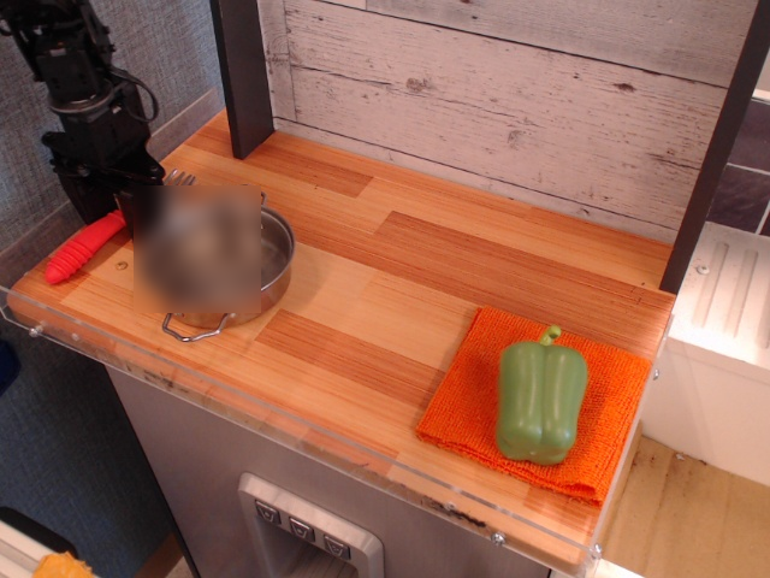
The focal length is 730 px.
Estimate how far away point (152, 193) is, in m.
0.483
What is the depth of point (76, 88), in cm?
44.2
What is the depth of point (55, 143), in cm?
50.1
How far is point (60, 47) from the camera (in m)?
0.426
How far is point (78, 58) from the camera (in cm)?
43.0
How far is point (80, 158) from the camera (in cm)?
48.0
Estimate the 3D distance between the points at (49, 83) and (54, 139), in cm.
7.6
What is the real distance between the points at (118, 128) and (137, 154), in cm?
2.1
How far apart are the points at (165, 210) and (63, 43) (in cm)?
11.5
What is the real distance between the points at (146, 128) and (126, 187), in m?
0.042
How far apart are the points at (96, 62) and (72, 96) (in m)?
0.026
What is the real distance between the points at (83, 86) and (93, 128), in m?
0.026
